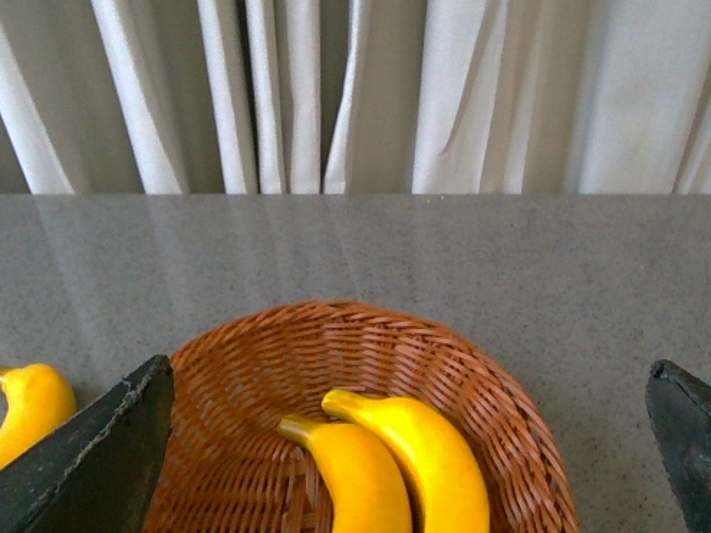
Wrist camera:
the wicker basket at (240,509) z-depth	321 mm.
sideways alignment to the wicker basket at (240,509)	78 mm left.
